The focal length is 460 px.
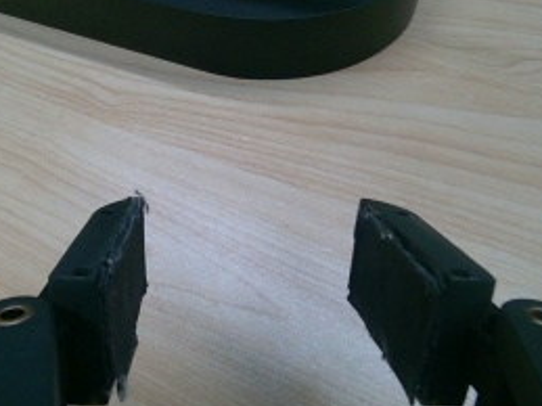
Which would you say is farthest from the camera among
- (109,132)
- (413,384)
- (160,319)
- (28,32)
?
(28,32)

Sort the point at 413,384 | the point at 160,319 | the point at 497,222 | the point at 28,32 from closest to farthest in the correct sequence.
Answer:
the point at 413,384
the point at 160,319
the point at 497,222
the point at 28,32

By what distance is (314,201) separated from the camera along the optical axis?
16.9 cm

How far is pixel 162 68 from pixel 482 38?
151mm

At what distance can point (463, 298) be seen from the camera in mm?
74

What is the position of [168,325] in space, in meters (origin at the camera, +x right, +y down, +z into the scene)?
(-0.032, 0.038, 0.138)

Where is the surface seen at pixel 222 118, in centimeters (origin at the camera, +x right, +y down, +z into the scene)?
(-2.1, -3.6, 19.4)

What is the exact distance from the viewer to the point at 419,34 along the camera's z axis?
0.231 m

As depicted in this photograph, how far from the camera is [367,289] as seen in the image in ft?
0.321

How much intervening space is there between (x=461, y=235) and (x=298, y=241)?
0.180 feet

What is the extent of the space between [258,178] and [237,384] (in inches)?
3.01

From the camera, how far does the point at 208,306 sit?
142 millimetres

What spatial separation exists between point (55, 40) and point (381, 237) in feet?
0.684

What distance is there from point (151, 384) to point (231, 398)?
0.077 ft

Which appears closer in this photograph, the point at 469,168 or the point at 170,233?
the point at 170,233

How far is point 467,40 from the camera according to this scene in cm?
22.8

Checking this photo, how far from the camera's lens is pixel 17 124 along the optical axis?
0.188 m

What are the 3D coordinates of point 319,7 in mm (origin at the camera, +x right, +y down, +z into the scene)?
(24, -99, 239)

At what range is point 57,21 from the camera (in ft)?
0.741

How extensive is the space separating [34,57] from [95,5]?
0.042 metres

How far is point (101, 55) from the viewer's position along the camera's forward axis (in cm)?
21.8

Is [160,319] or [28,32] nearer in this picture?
[160,319]

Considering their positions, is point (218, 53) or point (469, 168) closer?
point (469, 168)
